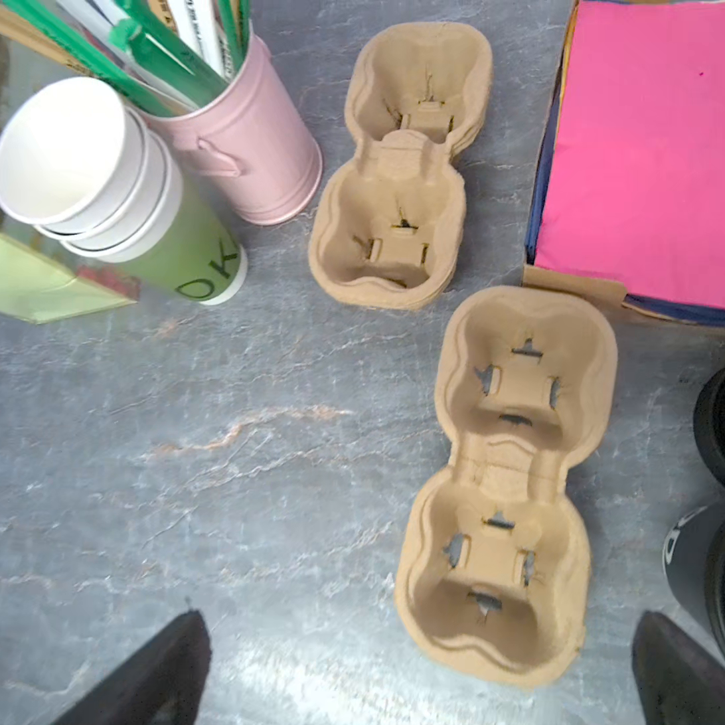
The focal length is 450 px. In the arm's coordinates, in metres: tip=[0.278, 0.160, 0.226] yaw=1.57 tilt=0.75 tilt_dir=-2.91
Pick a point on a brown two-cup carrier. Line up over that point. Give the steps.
Brown two-cup carrier: pixel (505, 496)
Spot straight below the gripper: (480, 550)
Error right in the image: about 0.018 m
Error up in the image: about 0.032 m
Image right, in the arm's axes = (cos(yaw), sin(yaw)) = (cos(1.57), sin(1.57)) = (0.001, 1.000)
Image up, in the arm's axes = (-sin(yaw), cos(yaw)) = (-1.000, 0.001)
Move = error right * image right + error up * image up = 0.018 * (0.001, 1.000) + 0.032 * (-1.000, 0.001) = (-0.032, 0.018) m
Goal = tip + move = (0.278, 0.160) + (-0.032, 0.018) = (0.246, 0.178) m
Distance to move = sqrt((-0.032)^2 + 0.018^2) = 0.037 m
Lined up to begin with (within 0.02 m)? 0.037 >= 0.02, so no
